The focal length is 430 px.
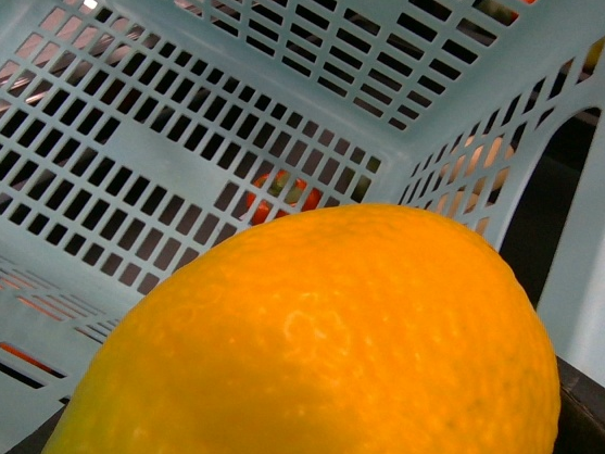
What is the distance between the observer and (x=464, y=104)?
28.8 cm

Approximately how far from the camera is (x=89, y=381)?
0.205ft

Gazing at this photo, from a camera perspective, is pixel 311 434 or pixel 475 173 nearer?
pixel 311 434

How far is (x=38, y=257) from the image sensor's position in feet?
0.955

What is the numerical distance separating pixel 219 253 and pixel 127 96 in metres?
0.308

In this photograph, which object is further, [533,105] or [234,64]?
[234,64]

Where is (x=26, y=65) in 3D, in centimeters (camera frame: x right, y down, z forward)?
(-19.7, -11.5, 30.7)

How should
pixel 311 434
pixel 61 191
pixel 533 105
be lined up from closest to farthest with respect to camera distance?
1. pixel 311 434
2. pixel 533 105
3. pixel 61 191

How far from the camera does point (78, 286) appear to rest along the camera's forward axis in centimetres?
28.9

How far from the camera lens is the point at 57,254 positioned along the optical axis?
0.295 metres

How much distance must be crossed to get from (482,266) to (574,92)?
0.563ft

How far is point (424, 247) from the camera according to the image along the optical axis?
6.6 cm

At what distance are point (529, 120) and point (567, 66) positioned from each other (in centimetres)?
3.0

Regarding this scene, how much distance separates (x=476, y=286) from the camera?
0.212 feet

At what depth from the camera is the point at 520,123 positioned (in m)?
0.225

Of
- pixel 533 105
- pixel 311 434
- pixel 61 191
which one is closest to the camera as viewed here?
pixel 311 434

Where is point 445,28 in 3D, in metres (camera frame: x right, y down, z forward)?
(0.083, -0.115, 0.256)

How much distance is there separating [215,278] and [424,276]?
0.098ft

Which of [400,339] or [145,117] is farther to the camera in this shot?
[145,117]

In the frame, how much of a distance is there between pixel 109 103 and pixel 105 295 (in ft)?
0.481

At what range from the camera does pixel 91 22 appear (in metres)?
0.322

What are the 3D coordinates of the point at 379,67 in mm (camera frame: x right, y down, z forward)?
(52, -107, 296)

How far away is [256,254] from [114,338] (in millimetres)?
26
